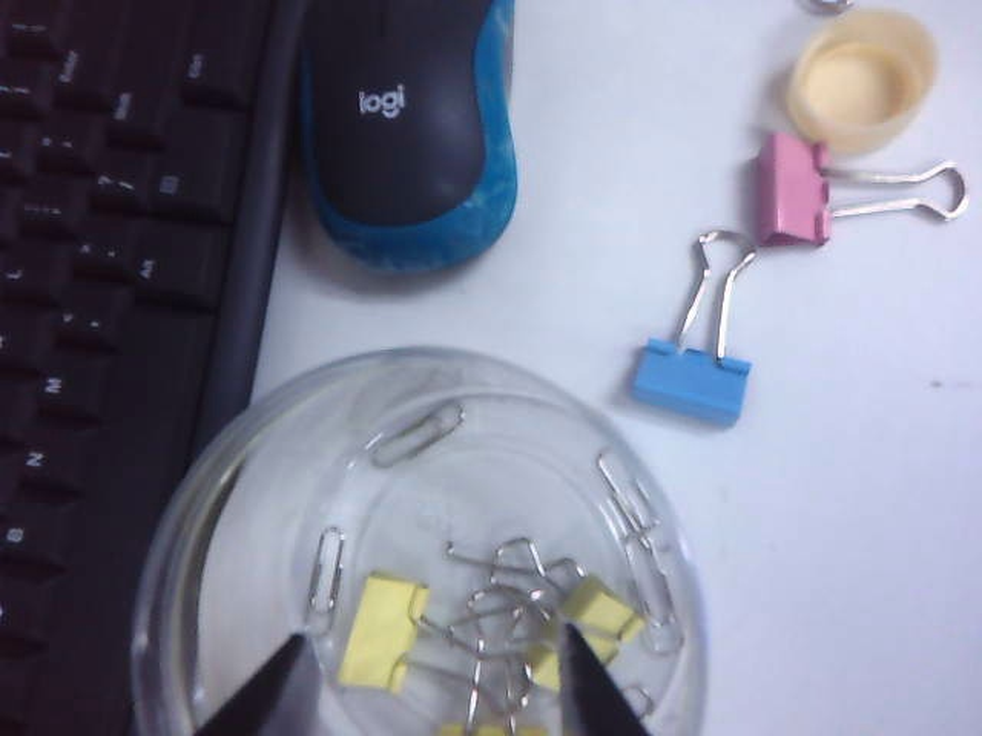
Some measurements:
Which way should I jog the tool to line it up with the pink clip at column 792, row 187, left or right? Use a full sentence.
With respect to the fingers, the pink clip at column 792, row 187 is located on the right.

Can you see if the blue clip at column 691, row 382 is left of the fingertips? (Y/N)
N

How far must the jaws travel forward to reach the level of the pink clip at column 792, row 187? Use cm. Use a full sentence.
Depth-wise, along the approach, the pink clip at column 792, row 187 lies in front of the fingers by 11 cm.

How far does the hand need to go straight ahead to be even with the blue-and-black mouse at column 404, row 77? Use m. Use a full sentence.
Measured along the approach axis, the fingertips are short of the blue-and-black mouse at column 404, row 77 by 0.11 m.

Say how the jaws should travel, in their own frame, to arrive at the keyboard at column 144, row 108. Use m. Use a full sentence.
In the end effector's frame, the offset from the fingertips to the keyboard at column 144, row 108 is 0.09 m left, 0.05 m up and 0.14 m forward.

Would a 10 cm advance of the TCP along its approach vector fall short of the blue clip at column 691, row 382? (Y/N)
N

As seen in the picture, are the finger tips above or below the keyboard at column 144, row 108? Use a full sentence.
In the picture, the finger tips are below the keyboard at column 144, row 108.

